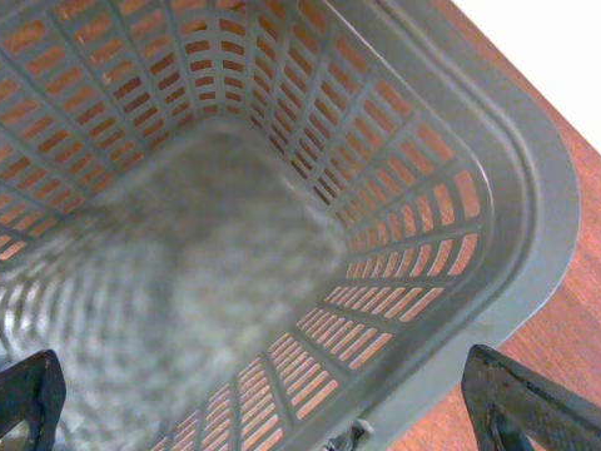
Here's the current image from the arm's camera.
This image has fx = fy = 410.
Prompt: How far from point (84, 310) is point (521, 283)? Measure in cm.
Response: That's roughly 38.1 centimetres.

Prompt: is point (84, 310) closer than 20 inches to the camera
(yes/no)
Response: yes

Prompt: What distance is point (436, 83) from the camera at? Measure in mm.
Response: Close to 206 millimetres.

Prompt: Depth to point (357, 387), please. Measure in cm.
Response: Looks like 17.9 centimetres.

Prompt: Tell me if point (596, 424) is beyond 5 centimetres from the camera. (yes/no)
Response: yes

